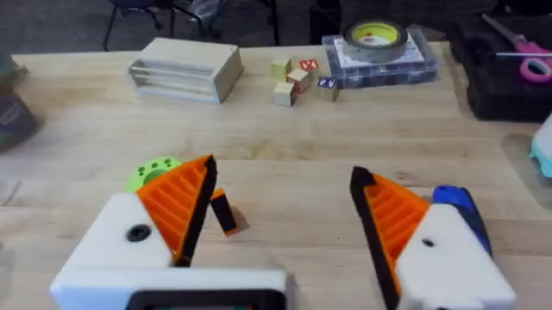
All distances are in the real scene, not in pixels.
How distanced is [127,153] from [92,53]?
0.364 m

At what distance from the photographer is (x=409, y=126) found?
50.2 cm

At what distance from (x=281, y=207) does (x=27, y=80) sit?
64.2cm

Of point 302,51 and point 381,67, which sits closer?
point 381,67

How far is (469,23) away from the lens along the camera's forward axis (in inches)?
22.51

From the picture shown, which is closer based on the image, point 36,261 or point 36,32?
point 36,261

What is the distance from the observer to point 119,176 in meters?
0.481

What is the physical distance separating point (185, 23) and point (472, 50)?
2.540 m

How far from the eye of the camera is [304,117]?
0.532 m

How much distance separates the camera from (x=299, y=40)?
2.383 m

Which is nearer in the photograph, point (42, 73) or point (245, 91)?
point (245, 91)

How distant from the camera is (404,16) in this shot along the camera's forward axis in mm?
2445

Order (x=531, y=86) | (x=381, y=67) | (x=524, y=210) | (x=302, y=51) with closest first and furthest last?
(x=524, y=210), (x=531, y=86), (x=381, y=67), (x=302, y=51)

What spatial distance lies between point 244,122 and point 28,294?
363 mm

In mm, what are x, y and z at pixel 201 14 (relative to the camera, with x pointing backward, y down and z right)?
(-2700, -1168, -670)

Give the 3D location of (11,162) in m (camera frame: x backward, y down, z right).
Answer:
(-0.518, 0.020, -0.441)

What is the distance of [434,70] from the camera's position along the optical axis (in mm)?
544

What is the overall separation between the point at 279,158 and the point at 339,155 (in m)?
0.091

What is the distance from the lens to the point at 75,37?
8.919 feet

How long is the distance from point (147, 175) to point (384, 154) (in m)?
0.347

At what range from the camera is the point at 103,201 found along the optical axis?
0.453 metres

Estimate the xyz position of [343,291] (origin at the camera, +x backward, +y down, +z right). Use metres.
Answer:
(-0.350, 0.157, 0.071)

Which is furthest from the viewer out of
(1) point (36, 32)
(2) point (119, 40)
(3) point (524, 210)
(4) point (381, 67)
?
(1) point (36, 32)
